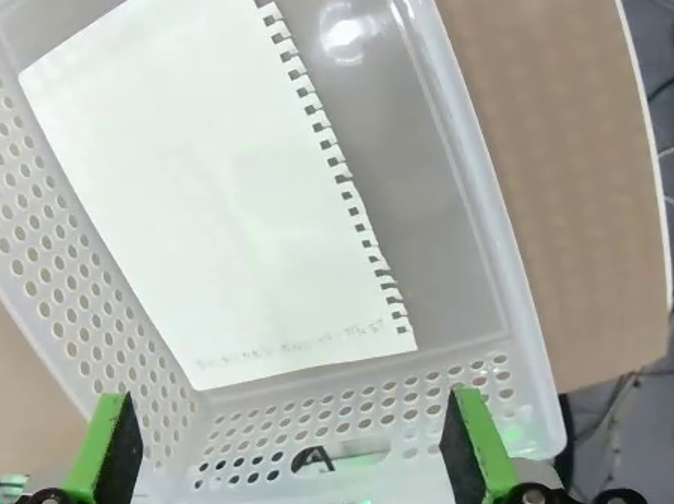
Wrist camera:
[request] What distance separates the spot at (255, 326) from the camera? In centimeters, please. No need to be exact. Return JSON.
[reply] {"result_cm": 29}
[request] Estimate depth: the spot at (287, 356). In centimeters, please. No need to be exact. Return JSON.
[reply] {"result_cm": 30}
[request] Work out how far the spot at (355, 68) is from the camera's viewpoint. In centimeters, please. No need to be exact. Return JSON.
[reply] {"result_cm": 22}
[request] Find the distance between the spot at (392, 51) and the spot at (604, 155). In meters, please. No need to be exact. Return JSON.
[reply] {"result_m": 0.11}
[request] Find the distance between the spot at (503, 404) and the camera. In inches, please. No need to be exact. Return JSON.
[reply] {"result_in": 10}
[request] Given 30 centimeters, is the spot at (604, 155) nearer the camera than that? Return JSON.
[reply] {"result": true}
